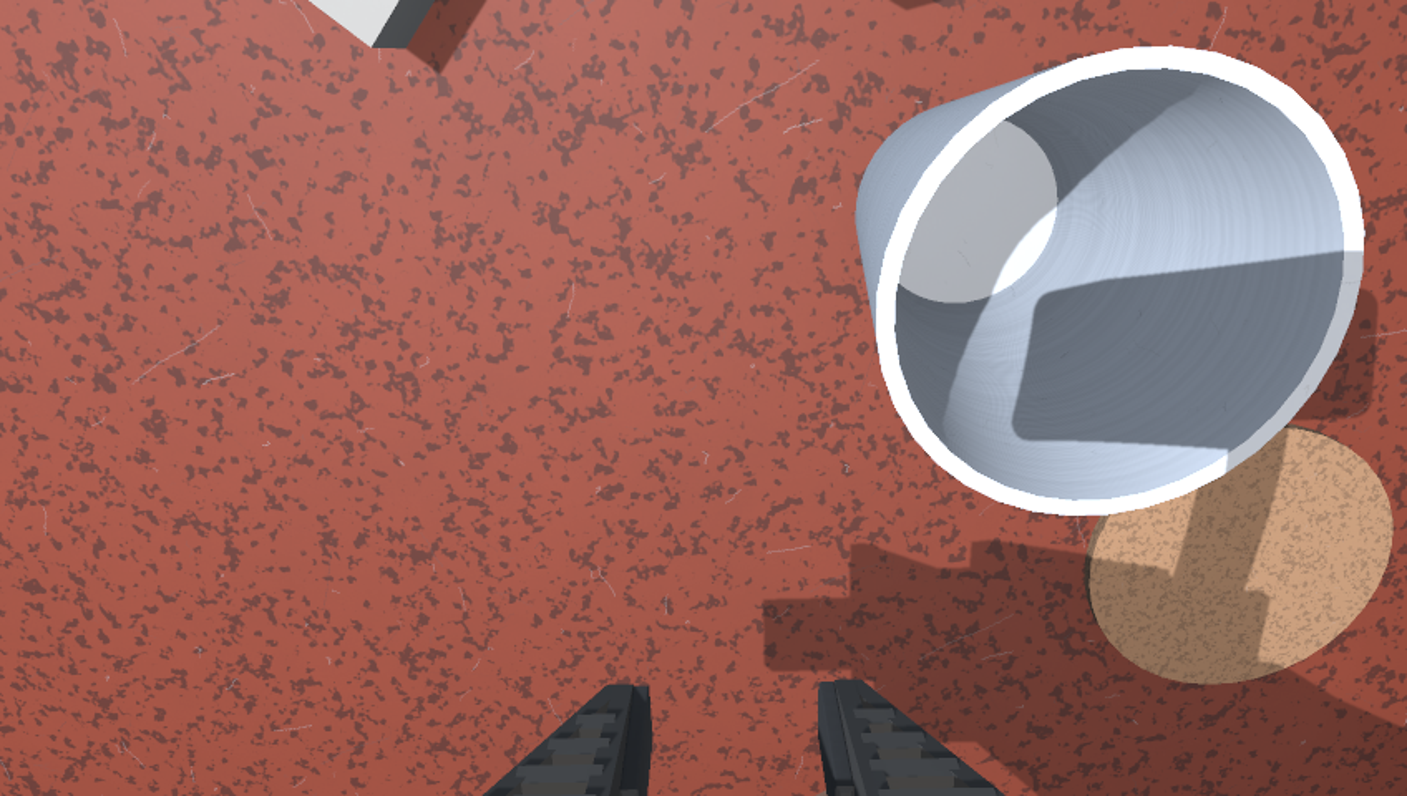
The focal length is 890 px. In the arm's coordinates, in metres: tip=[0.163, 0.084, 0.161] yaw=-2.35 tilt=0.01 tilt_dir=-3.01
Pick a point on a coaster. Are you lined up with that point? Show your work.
Coaster: at (1243, 564)
Where the gripper would land: (721, 399)
Gap right in the image ≈ 0.152 m
Gap up in the image ≈ -0.056 m
Image right, in the arm's axes = (cos(yaw), sin(yaw)) = (cos(-2.35), sin(-2.35)) = (-0.703, -0.711)
Image up, in the arm's axes = (-sin(yaw), cos(yaw)) = (0.711, -0.703)
Move = gap right × image right + gap up × image up = 0.152 × (-0.703, -0.711) + (-0.056) × (0.711, -0.703) = (-0.147, -0.069) m
Target = tip + move = (0.163, 0.084) + (-0.147, -0.069) = (0.016, 0.015) m
Distance to move = √((-0.147)² + (-0.069)²) = 0.162 m
Lined up (within 0.02 m)? 0.162 ≥ 0.02, so no
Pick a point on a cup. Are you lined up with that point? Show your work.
Cup: at (1109, 276)
Where the gripper would land: (721, 399)
Gap right in the image ≈ 0.088 m
Gap up in the image ≈ 0.039 m
Image right, in the arm's axes = (cos(yaw), sin(yaw)) = (cos(-2.35), sin(-2.35)) = (-0.703, -0.711)
Image up, in the arm's axes = (-sin(yaw), cos(yaw)) = (0.711, -0.703)
Move = gap right × image right + gap up × image up = 0.088 × (-0.703, -0.711) + 0.039 × (0.711, -0.703) = (-0.034, -0.090) m
Target = tip + move = (0.163, 0.084) + (-0.034, -0.090) = (0.129, -0.006) m
Distance to move = √((-0.034)² + (-0.090)²) = 0.096 m
Lined up (within 0.02 m)? 0.096 ≥ 0.02, so no
